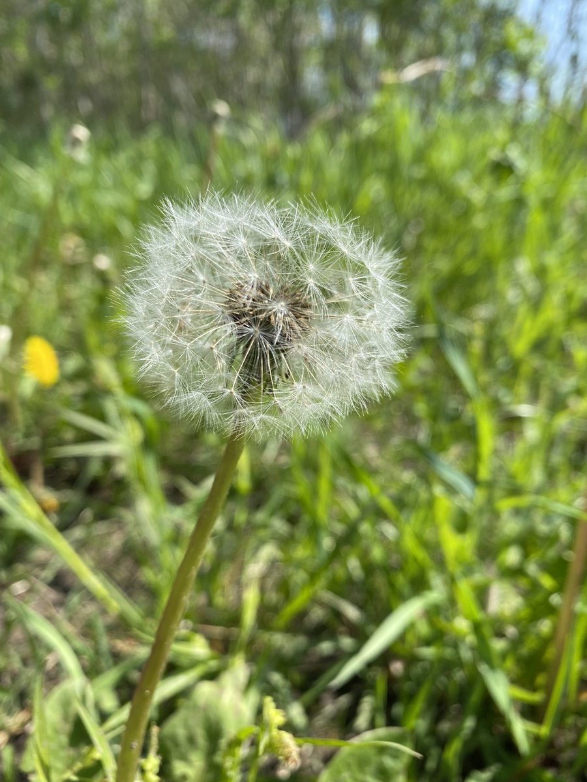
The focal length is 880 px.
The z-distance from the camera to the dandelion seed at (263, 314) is 141 millimetres.
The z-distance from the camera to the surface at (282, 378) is 141 millimetres.
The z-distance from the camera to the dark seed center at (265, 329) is 141 millimetres.
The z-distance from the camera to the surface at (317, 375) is 147 millimetres.
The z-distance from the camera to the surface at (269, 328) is 141 millimetres.
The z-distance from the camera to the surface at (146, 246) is 156 millimetres.
